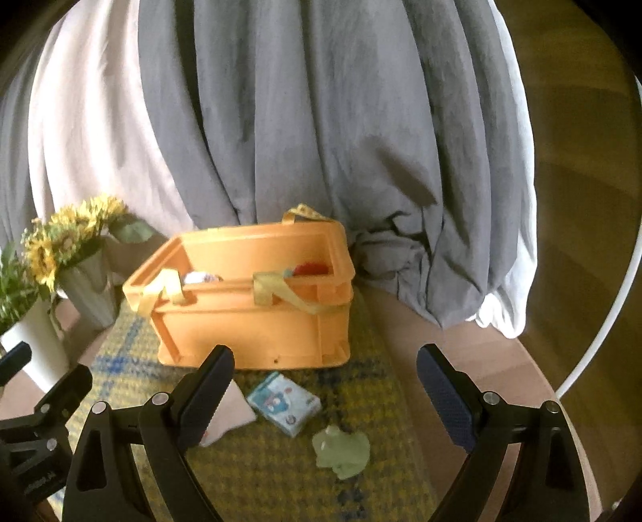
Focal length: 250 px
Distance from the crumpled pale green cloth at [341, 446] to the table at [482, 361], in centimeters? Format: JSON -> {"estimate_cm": 25.6}
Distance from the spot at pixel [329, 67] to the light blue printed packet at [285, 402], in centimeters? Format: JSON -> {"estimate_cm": 52.5}
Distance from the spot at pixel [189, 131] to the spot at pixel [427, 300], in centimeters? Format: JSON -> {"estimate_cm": 51.5}
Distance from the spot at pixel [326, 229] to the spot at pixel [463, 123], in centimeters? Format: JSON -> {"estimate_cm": 26.5}
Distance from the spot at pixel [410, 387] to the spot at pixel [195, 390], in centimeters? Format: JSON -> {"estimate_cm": 28.7}
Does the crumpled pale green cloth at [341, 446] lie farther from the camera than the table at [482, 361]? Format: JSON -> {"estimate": false}
